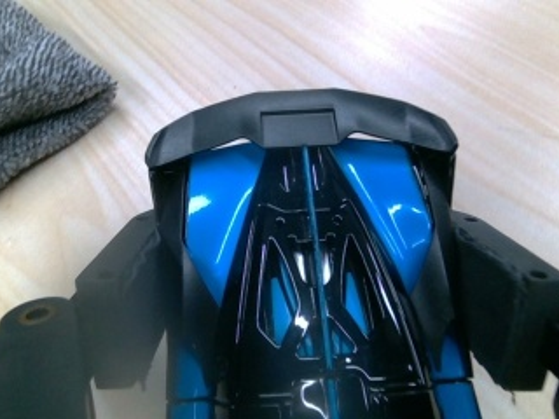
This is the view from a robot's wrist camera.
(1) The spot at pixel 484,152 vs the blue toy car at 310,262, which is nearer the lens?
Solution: Pretty sure it's the blue toy car at 310,262.
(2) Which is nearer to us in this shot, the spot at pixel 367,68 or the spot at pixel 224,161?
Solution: Pretty sure it's the spot at pixel 224,161.
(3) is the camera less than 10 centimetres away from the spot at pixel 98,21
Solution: Nope.
